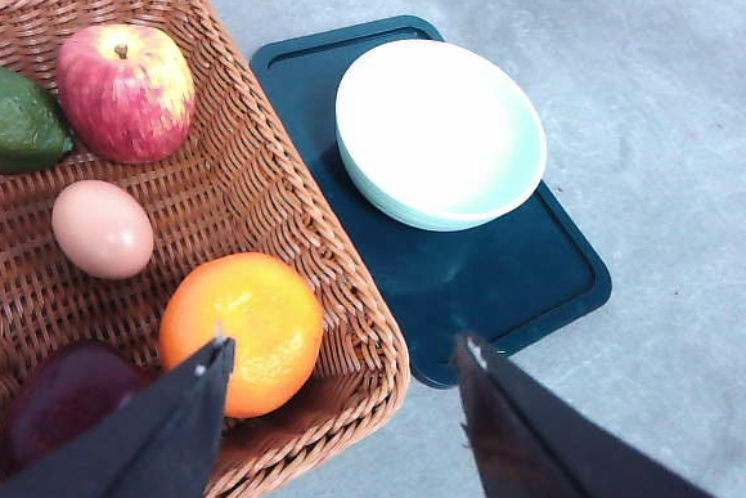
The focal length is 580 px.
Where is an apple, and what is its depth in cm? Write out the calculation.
Pixel: (124, 76)
Edges: (126, 25), (126, 162)
Apparent span = 162 − 25 = 137 px
Actual span ≈ 7.6 cm
Depth = focal length × actual span ÷ apparent span = 580 × 7.6 ÷ 137 = 32.2 cm
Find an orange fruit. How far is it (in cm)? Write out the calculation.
Pixel: (247, 295)
Edges: (181, 282), (307, 378)
Apparent span = √((307 − 181)² + (378 − 282)²) = 158 px
Actual span ≈ 7.4 cm
Depth = focal length × actual span ÷ apparent span = 580 × 7.4 ÷ 158 = 27.2 cm
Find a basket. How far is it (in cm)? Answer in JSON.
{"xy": [4, 295], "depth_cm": 30.0}
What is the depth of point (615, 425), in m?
0.360
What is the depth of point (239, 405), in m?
0.261
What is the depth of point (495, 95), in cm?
40.9
